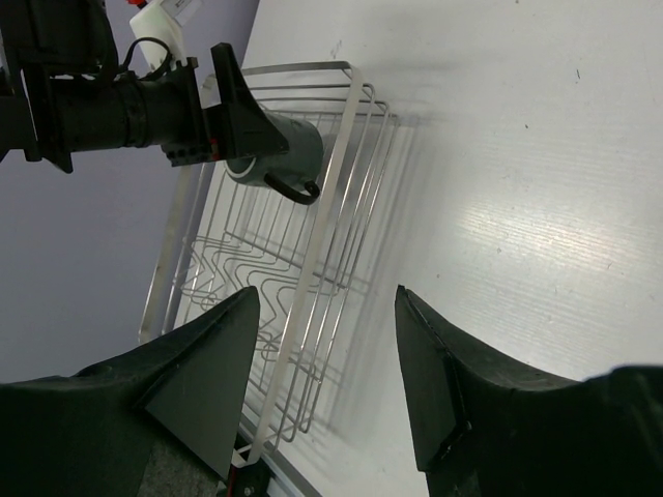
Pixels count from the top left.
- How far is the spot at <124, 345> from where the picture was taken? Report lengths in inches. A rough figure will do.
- 29 in
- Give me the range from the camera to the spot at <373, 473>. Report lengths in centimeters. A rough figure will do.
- 42 cm
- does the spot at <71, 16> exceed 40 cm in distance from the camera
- No
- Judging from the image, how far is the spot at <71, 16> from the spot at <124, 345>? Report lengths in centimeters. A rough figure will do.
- 61 cm
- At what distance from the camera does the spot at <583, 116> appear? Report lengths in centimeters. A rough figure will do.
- 33 cm
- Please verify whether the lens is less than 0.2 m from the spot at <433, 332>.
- Yes
